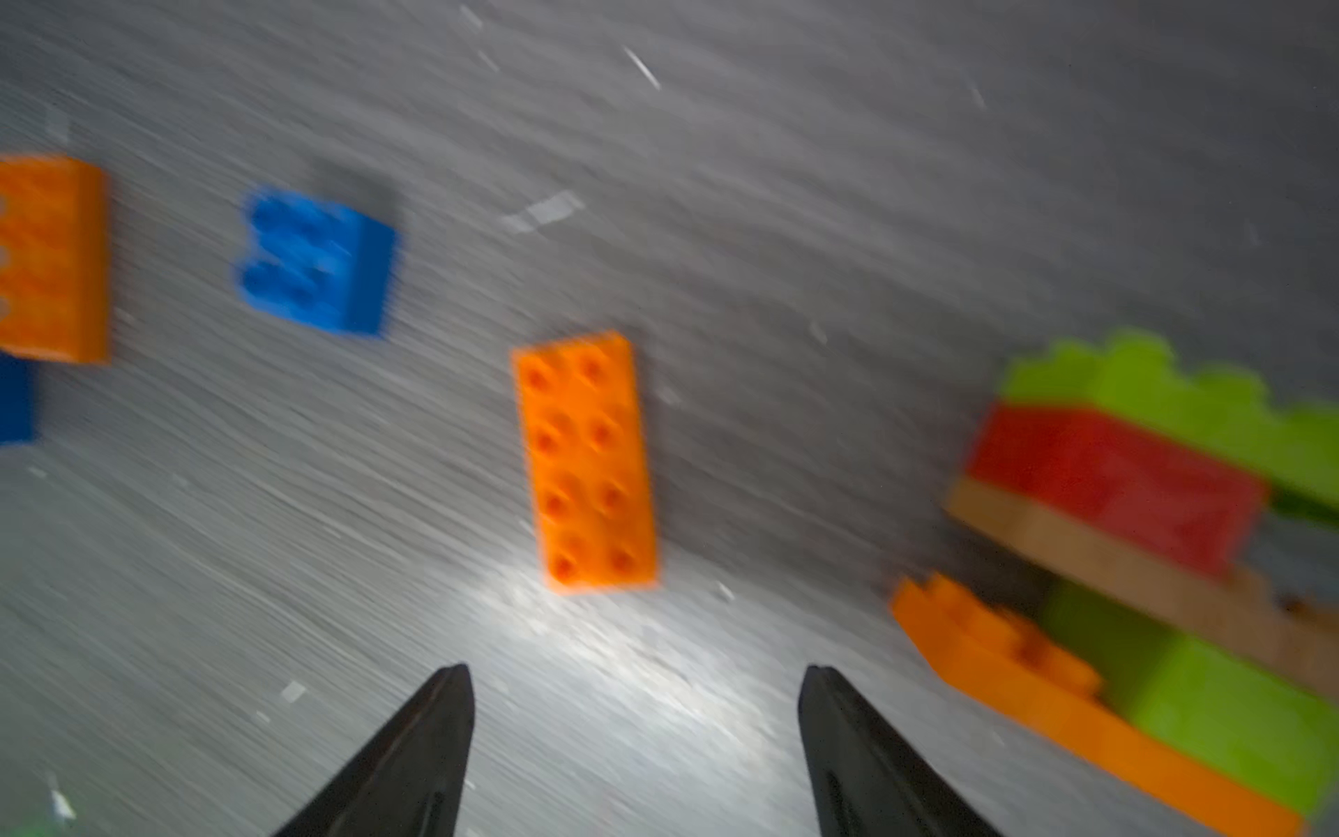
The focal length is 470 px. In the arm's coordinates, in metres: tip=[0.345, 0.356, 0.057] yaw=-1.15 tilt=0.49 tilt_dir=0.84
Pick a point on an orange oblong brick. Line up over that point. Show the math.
Orange oblong brick: at (992, 655)
Where the gripper would land: (681, 606)
Offset right in the picture ≈ 0.066 m
Offset up in the picture ≈ 0.009 m, ignoring height (the point only appears below the landing spot because of the viewpoint)
Picture right, in the arm's axes = (cos(yaw), sin(yaw)) = (cos(-1.15), sin(-1.15)) = (0.408, -0.913)
Picture up, in the arm's axes = (-sin(yaw), cos(yaw)) = (0.913, 0.408)
Move = offset right * picture right + offset up * picture up = 0.066 * (0.408, -0.913) + 0.009 * (0.913, 0.408) = (0.035, -0.057) m
Target = tip + move = (0.345, 0.356) + (0.035, -0.057) = (0.380, 0.299) m
Length of the move = sqrt(0.035^2 + (-0.057)^2) = 0.067 m
Lined up before moving (within 0.02 m)? 0.067 >= 0.02, so no
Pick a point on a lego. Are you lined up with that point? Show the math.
Lego: at (574, 376)
Where the gripper would land: (681, 606)
Offset right in the picture ≈ -0.027 m
Offset up in the picture ≈ 0.061 m
Picture right, in the arm's axes = (cos(yaw), sin(yaw)) = (cos(-1.15), sin(-1.15)) = (0.408, -0.913)
Picture up, in the arm's axes = (-sin(yaw), cos(yaw)) = (0.913, 0.408)
Move = offset right * picture right + offset up * picture up = -0.027 * (0.408, -0.913) + 0.061 * (0.913, 0.408) = (0.045, 0.050) m
Target = tip + move = (0.345, 0.356) + (0.045, 0.050) = (0.390, 0.406) m
Length of the move = sqrt(0.045^2 + 0.050^2) = 0.067 m
Lined up (within 0.02 m)? 0.067 >= 0.02, so no
